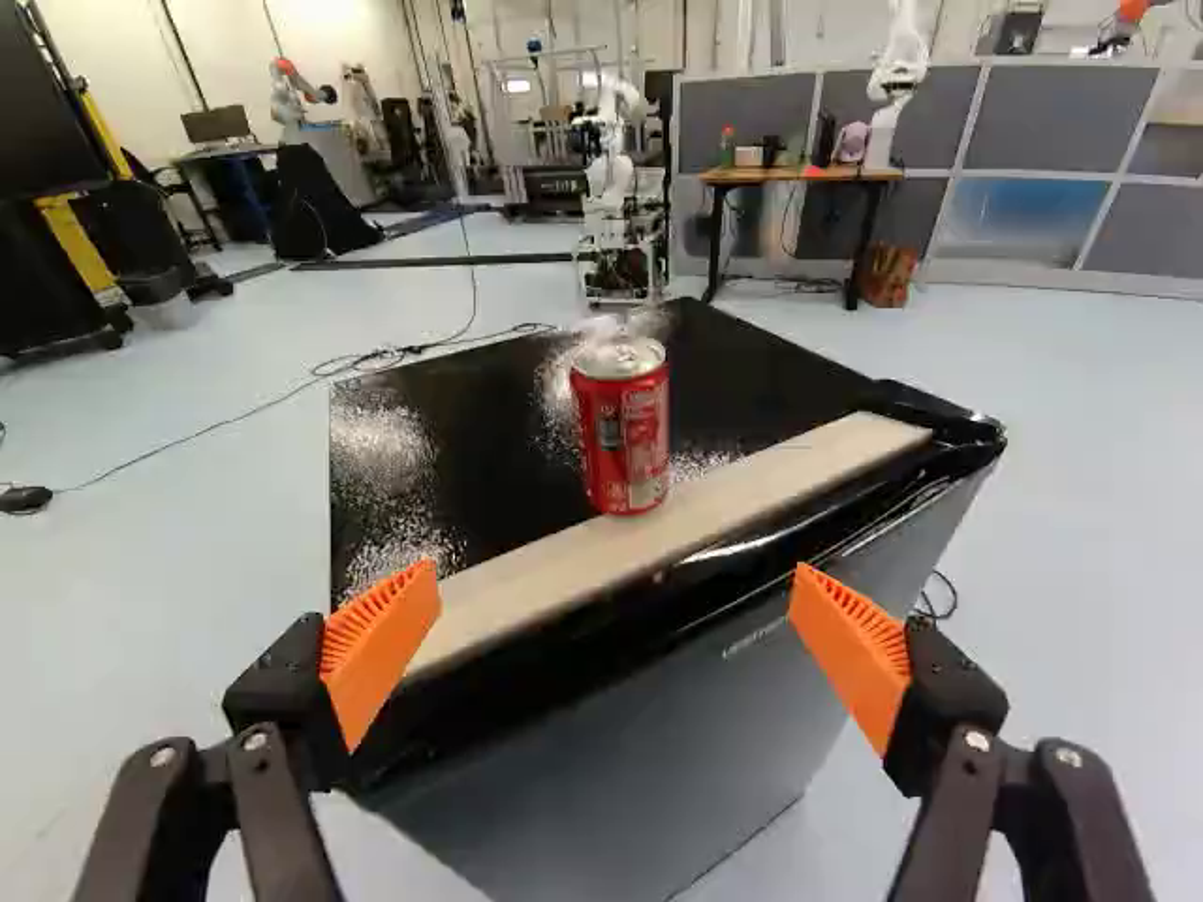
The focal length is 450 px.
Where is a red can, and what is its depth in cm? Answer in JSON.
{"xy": [621, 374], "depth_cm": 23.6}
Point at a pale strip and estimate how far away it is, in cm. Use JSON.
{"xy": [553, 574], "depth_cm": 26.8}
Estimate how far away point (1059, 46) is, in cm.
519.2
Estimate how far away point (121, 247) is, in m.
2.929
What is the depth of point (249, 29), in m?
4.874
